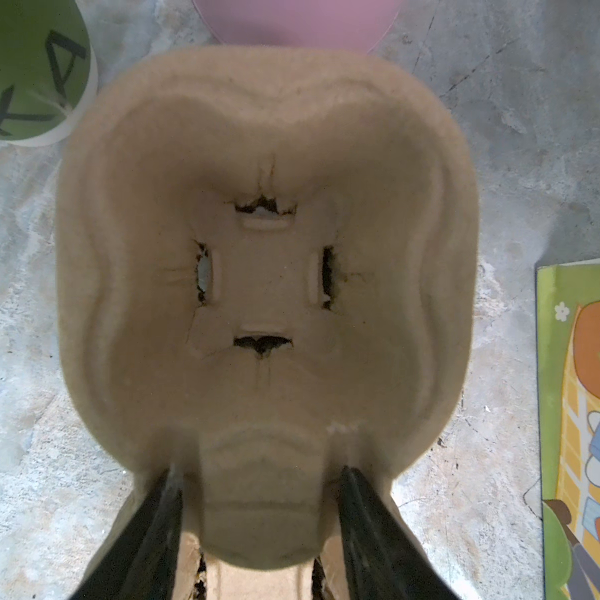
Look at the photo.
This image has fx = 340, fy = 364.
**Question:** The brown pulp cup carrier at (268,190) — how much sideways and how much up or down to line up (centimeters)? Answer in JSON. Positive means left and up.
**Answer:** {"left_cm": -0.4, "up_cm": 6.7}

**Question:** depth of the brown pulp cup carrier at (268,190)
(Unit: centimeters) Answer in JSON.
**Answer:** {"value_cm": 10.9}

